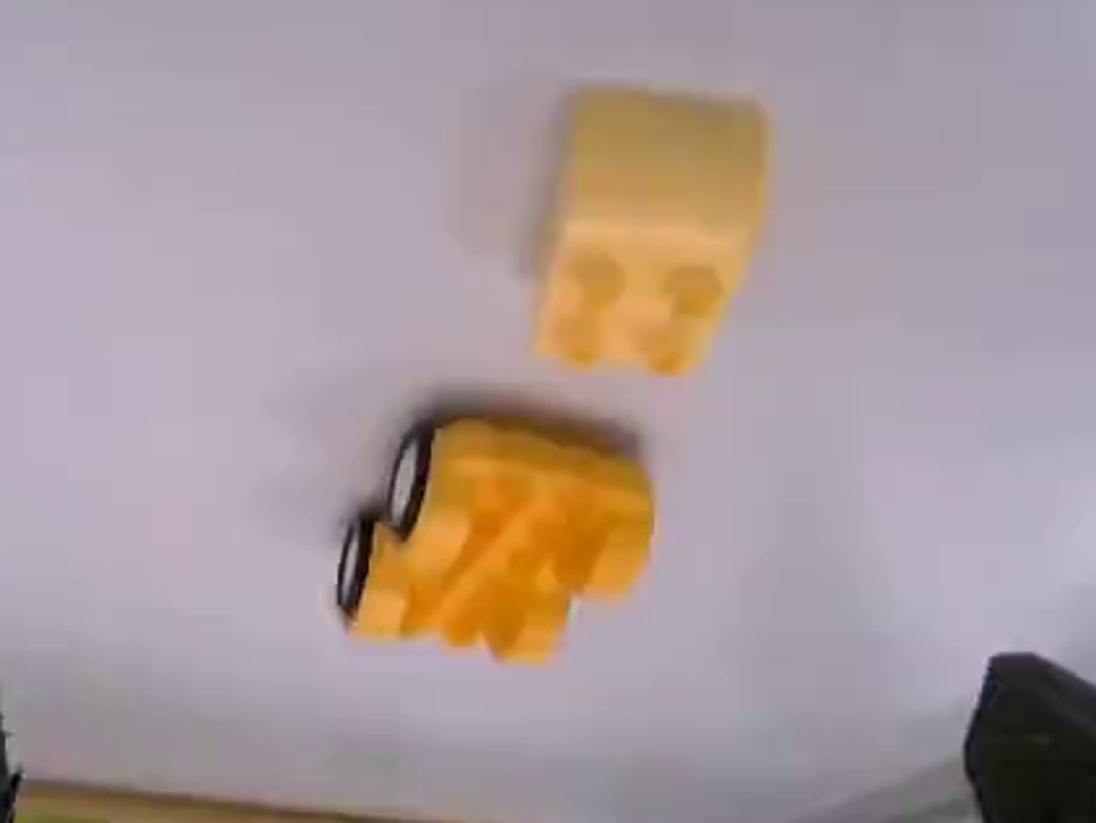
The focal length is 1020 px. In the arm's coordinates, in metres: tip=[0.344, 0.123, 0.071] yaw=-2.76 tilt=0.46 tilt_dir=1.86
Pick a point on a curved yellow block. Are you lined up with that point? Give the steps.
Curved yellow block: at (658, 190)
Going straight down, the gripper lands at: (521, 21)
Offset right in the image ~ 0.022 m
Offset up in the image ~ -0.022 m
Image right, in the arm's axes = (cos(yaw), sin(yaw)) = (cos(-2.76), sin(-2.76)) = (-0.928, -0.372)
Image up, in the arm's axes = (-sin(yaw), cos(yaw)) = (0.372, -0.928)
Move = offset right * image right + offset up * image up = 0.022 * (-0.928, -0.372) + (-0.022) * (0.372, -0.928) = (-0.029, 0.012) m
Target = tip + move = (0.344, 0.123) + (-0.029, 0.012) = (0.315, 0.135) m
Distance to move = sqrt((-0.029)**2 + 0.012**2) = 0.031 m
Lined up (within 0.02 m)? 0.031 >= 0.02, so no
